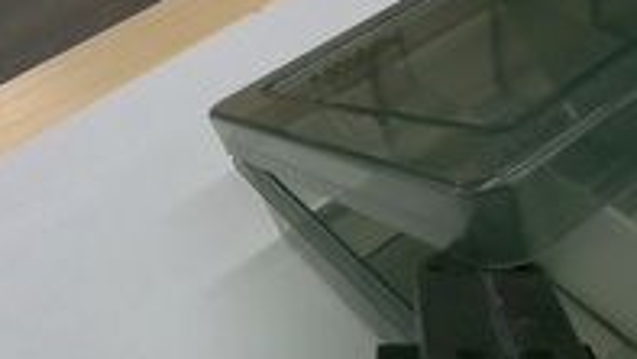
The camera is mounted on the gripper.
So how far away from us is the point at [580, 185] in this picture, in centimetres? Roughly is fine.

around 10 centimetres

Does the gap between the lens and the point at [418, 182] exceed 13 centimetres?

nope

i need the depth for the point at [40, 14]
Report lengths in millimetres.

around 2043 millimetres

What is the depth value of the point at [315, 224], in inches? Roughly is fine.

around 7 inches

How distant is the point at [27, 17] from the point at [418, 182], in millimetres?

around 2133 millimetres

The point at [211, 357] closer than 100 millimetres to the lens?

nope

